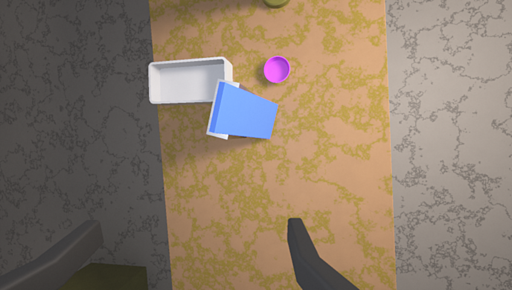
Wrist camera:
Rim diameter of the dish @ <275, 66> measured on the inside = 6.5 centimeters
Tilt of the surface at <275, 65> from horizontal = 0 degrees
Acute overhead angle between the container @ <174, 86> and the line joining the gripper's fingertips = 0 degrees
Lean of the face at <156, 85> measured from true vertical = 0 degrees
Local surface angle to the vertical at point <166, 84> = 90 degrees
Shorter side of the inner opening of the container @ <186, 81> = 10.5 centimeters
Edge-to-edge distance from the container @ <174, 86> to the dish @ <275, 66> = 9.5 centimeters
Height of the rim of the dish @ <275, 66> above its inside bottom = 1.7 centimeters
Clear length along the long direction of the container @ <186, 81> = 22.4 centimeters
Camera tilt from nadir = 13 degrees
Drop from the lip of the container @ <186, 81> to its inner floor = 4.3 centimeters
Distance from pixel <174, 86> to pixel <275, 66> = 30.7 centimeters
